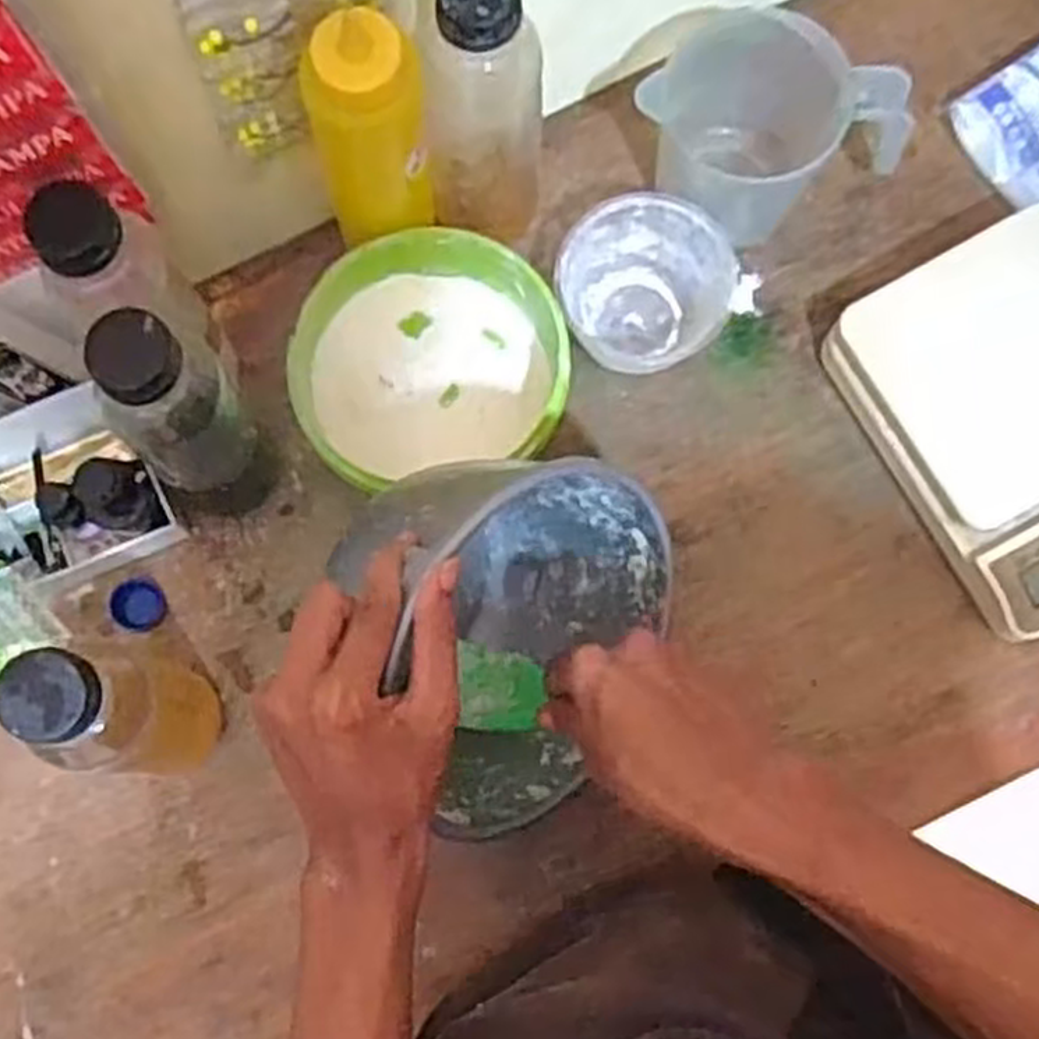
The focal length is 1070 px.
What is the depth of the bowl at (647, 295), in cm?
63.5
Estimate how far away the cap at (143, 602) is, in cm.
64.3
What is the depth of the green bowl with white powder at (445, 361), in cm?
62.5
